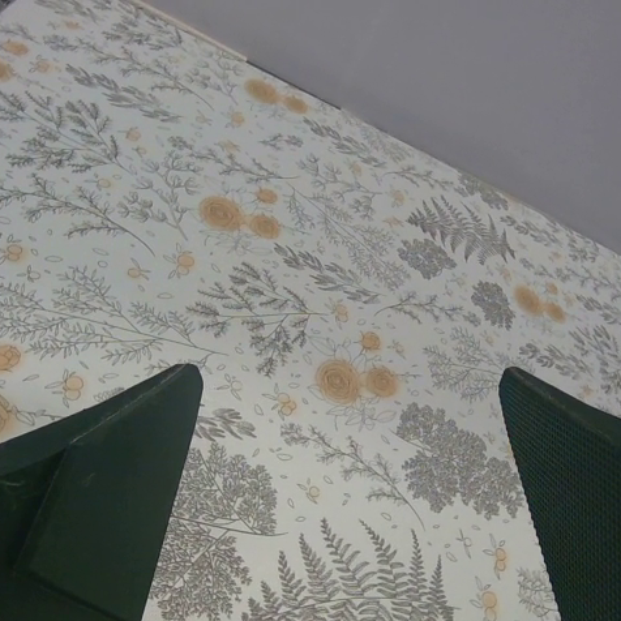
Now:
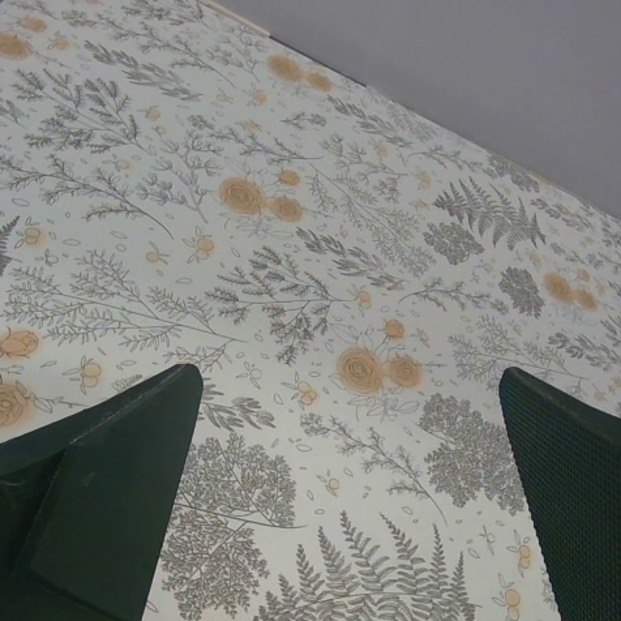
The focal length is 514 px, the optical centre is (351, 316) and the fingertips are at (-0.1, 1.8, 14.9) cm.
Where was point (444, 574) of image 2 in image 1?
[422, 578]
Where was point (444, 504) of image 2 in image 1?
[421, 509]
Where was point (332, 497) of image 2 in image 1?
[312, 505]
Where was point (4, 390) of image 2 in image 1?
out of view
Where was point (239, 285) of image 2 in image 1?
[219, 299]
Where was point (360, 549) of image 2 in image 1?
[340, 554]
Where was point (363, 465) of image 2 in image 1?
[342, 473]
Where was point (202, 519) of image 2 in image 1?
[185, 528]
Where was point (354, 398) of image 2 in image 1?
[332, 408]
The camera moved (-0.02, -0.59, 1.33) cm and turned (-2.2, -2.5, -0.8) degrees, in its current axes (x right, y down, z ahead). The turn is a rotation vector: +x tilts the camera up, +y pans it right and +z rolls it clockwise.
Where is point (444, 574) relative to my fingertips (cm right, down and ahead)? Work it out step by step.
Same point in image 1: (422, 578)
Lens distortion: small
With the camera's turn undone = (422, 578) rotated by (2.2, 2.5, 0.8) degrees = (440, 556)
Parallax in y = 556 - 574 = -18 px
Pixels from centre = 556 - 316 = 240 px
Depth = (focal length · move down - pixels from centre · move ahead) / parallax = (514 · (-0.59) - 240 · 1.33) / (-18) = (-303.26 - 319.2) / (-18) = -622.46 / (-18) = 34.6 cm
Right of the camera ≈ 6.3 cm
Down from the camera ≈ 17.6 cm
Offset = (right, down, depth) - fingertips = (6.3, 17.6, 34.6) - (-0.1, 1.8, 14.9) = (6.4, 15.8, 19.7) cm
Between the fingers? no
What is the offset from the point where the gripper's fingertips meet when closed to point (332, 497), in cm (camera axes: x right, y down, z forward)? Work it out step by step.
Same point in image 1: (312, 505)
Lens distortion: small
With the camera's turn undone = (312, 505) rotated by (2.2, 2.5, 0.8) degrees = (332, 482)
Parallax in y = 482 - 497 = -15 px
Pixels from centre = 482 - 316 = 166 px
Depth = (focal length · move down - pixels from centre · move ahead) / parallax = (514 · (-0.59) - 166 · 1.33) / (-15) = (-303.26 - 220.78) / (-15) = -524.04 / (-15) = 34.9 cm
Right of the camera = (x - centre x) · depth / focal length = (332 - 351) · 34.9 / 514 = -1.3 cm
Down from the camera = (y - centre y) · depth / focal length = (497 - 316) · 34.9 / 514 = 12.3 cm
Offset = (right, down, depth) - fingertips = (-1.3, 12.3, 34.9) - (-0.1, 1.8, 14.9) = (-1.2, 10.5, 20.0) cm
Between the fingers? no
